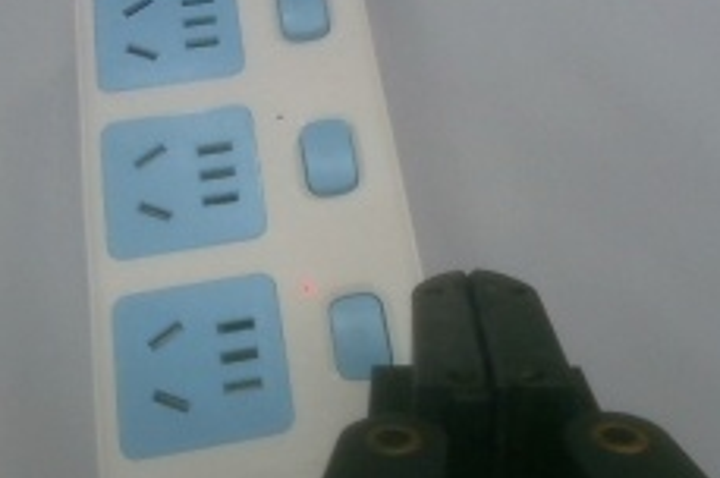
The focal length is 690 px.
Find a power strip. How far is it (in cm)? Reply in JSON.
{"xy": [259, 272], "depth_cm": 14.6}
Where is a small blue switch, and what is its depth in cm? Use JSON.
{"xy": [303, 11], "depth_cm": 16.6}
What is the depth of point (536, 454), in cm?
8.1
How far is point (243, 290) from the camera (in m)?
0.144
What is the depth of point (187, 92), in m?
0.159
